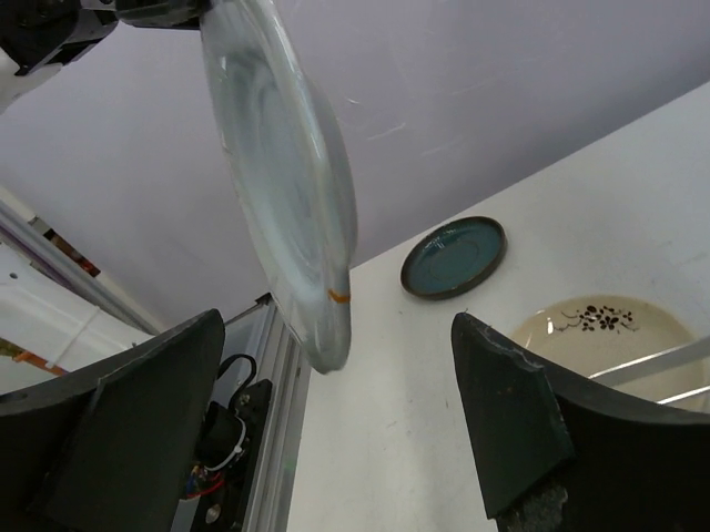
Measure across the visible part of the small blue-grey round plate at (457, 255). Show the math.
Physical span ≈ 13.8 cm
Edge pixels: (403, 284), (504, 233)
Span in pixels = √((504 - 403)² + (284 - 233)²) = 113 px
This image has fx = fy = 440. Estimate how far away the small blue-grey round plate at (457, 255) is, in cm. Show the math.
Depth = focal length · physical span / span in pixels = 440 · 13.8 / 113 = 53.7 cm
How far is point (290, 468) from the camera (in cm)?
45.9
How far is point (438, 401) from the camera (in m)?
0.41
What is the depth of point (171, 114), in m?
0.60
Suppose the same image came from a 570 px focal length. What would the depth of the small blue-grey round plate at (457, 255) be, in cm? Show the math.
Depth = focal length · physical span / span in pixels = 570 · 13.8 / 113 = 69.6 cm
